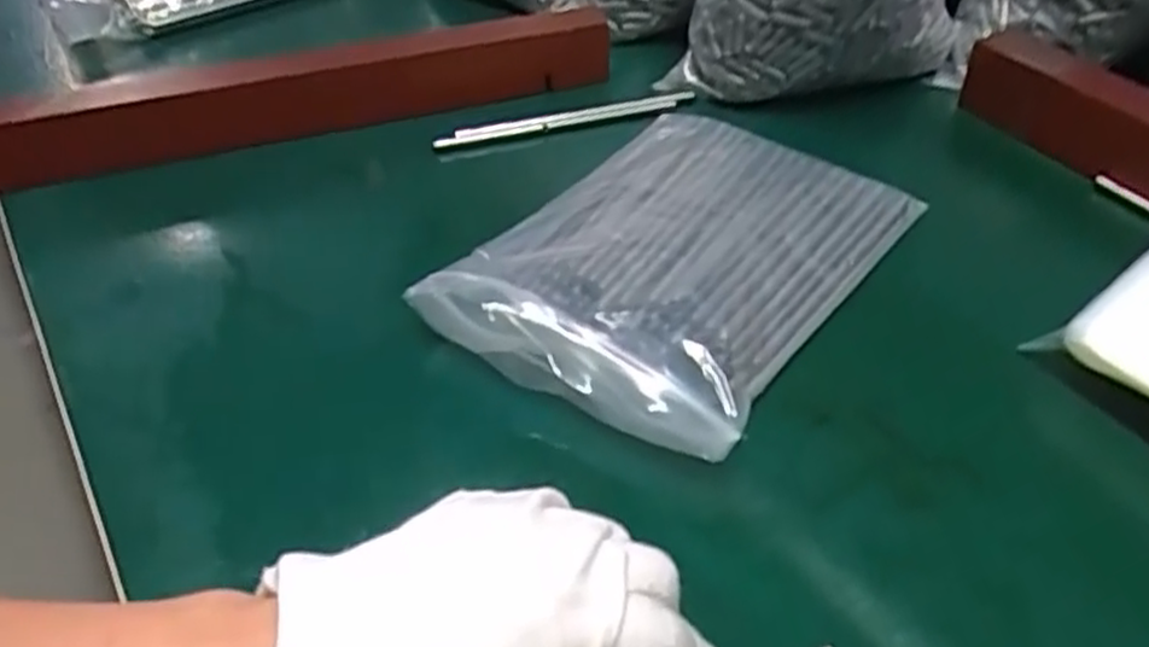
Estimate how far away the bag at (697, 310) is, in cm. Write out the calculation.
Edges: (406, 300), (924, 203)
True size ≈ 22.4 cm
Size in pixels = √((924 - 406)² + (300 - 203)²) = 527 px
Focal length ≈ 870 px
Distance = focal length × true size / size in pixels = 870 × 22.4 / 527 = 37.0 cm
